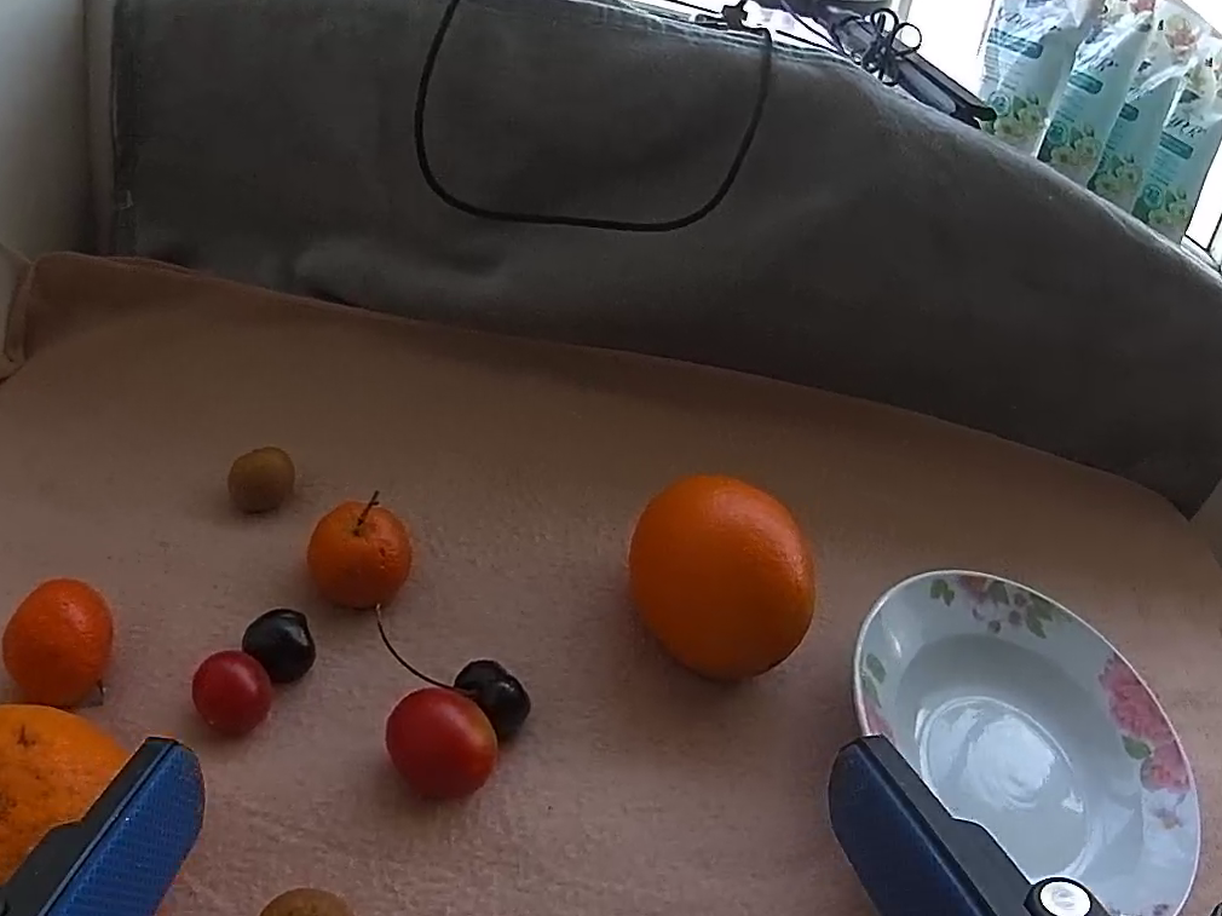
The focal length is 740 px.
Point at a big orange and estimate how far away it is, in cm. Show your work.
Location: (716, 556)
Endpoints: (721, 477), (721, 679)
Apparent span = 679 - 477 = 202 px
Real span ≈ 7.0 cm
Distance = focal length * real span / apparent span = 740 * 7.0 / 202 = 25.6 cm
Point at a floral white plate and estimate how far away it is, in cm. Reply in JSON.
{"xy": [1019, 714], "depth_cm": 25.8}
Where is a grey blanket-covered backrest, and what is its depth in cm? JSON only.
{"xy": [878, 255], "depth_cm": 33.6}
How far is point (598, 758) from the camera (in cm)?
23.1
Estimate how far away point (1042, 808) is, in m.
0.225
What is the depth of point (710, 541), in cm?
23.9
